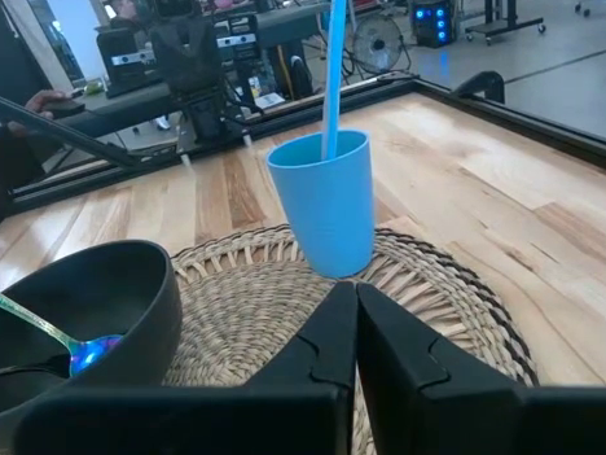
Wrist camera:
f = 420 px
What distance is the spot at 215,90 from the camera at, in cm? 69.0 cm
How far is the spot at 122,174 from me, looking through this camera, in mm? 726 mm
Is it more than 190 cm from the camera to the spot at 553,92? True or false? true
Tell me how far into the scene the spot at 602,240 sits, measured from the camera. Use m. 0.310 m
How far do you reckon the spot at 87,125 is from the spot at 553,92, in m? 2.989 m
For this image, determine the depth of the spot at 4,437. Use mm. 204 mm
